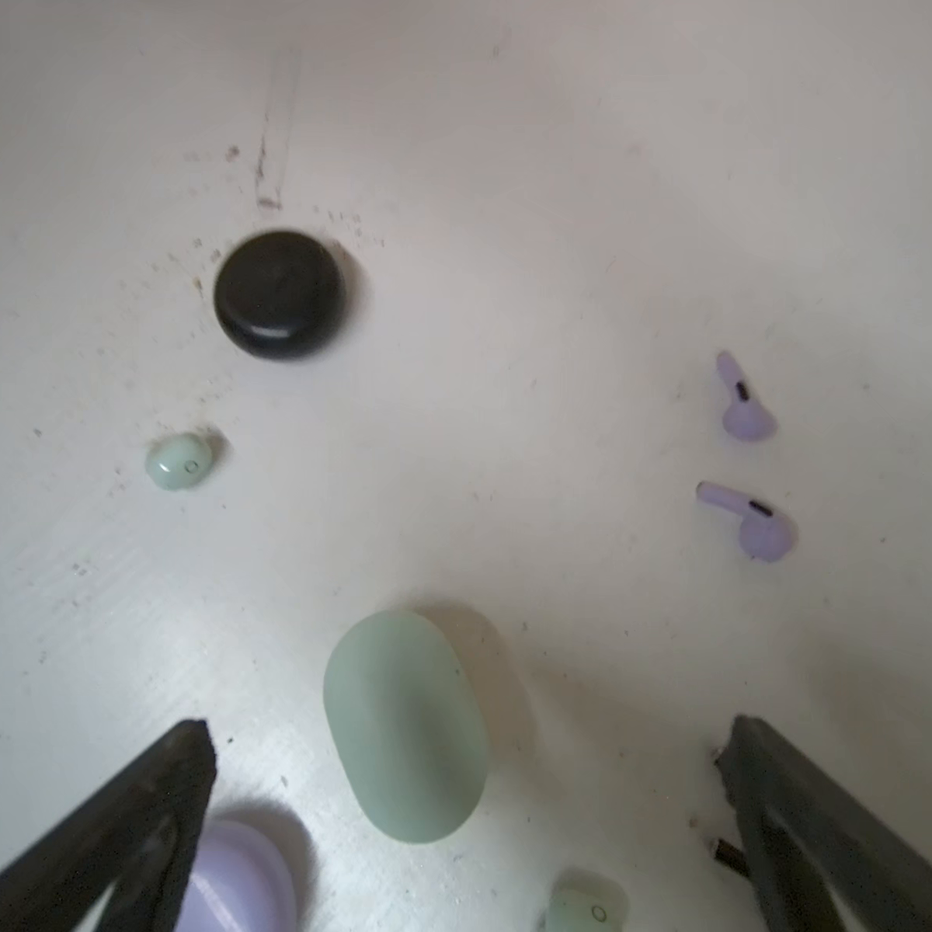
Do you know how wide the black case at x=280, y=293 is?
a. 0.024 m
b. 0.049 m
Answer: b
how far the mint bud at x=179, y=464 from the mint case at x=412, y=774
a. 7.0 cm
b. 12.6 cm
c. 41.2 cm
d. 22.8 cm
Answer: b
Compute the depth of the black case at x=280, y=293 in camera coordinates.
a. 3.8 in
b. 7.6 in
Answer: b
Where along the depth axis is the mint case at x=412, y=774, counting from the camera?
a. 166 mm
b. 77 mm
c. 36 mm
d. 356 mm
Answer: a
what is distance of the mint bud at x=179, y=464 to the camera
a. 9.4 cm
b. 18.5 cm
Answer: b
